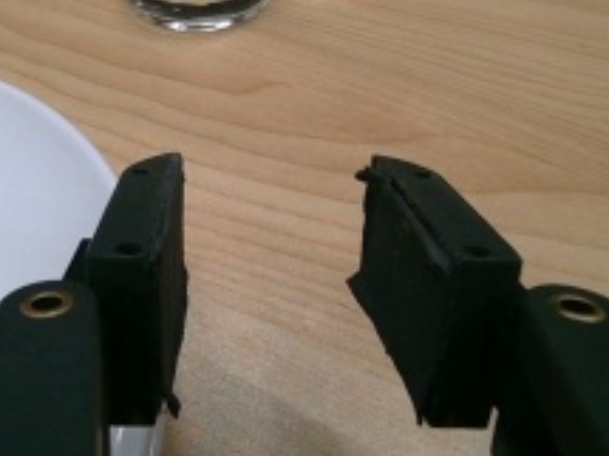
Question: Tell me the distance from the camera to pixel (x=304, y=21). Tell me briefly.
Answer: Roughly 23.0 cm.

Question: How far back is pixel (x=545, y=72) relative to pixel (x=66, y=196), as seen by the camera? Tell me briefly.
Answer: 7.7 cm farther.

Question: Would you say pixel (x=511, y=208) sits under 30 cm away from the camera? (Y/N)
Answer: Y

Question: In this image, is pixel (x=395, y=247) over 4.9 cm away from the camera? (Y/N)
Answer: Y

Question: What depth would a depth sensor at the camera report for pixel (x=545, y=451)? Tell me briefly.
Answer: Close to 6.8 cm.

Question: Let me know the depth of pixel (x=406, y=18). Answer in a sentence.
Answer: It's roughly 23.7 cm from the lens.

